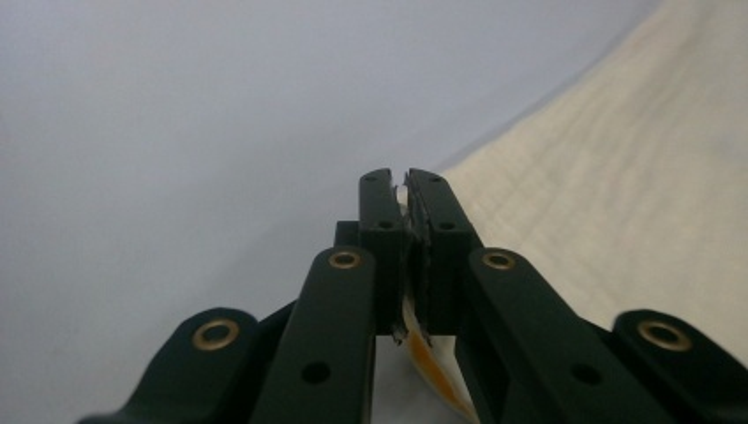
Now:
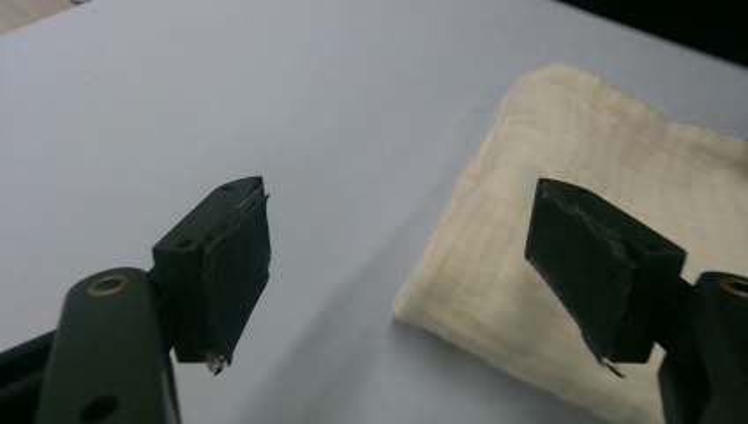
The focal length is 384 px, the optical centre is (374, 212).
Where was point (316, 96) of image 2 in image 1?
out of view
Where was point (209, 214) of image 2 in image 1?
on the gripper
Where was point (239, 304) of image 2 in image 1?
on the gripper
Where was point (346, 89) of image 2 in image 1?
out of view
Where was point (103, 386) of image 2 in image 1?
on the gripper
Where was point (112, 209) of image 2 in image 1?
out of view
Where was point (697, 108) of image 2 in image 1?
out of view
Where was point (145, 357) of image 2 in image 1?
on the gripper
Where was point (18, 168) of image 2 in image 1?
out of view
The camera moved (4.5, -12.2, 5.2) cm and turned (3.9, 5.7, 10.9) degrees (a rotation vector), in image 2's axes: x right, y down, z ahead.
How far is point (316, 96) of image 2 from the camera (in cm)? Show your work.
Same point in image 1: out of view, so can't triangulate
Depth ≈ 21.9 cm
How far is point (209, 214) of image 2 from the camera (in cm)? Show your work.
Same point in image 1: it moves with the camera, so can't triangulate
Depth ≈ 8.4 cm
